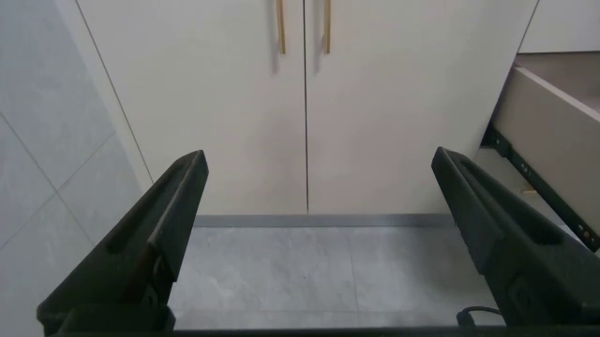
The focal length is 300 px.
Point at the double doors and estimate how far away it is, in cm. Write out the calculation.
Pixel: (394, 103)
Opposite edges: (123, 107), (493, 107)
Size in pixels = 493 − 123 = 370 px
Actual size ≈ 77.0 cm
Distance = focal length × actual size ÷ size in pixels = 300 × 77.0 ÷ 370 = 62.4 cm
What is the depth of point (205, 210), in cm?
82.8
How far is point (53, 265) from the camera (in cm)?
50.5
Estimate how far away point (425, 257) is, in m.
0.830
